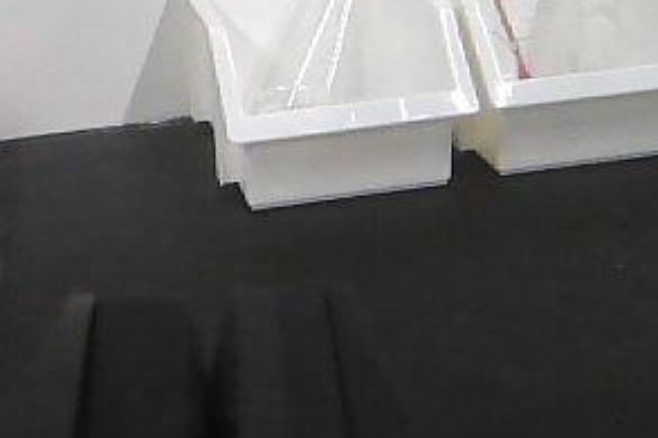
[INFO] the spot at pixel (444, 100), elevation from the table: 0.062 m
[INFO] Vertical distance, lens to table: 0.271 m
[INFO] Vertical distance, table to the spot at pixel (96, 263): 0.000 m
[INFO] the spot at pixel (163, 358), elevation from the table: 0.218 m
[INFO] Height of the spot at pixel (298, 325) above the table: 0.218 m
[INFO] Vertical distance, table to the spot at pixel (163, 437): 0.217 m
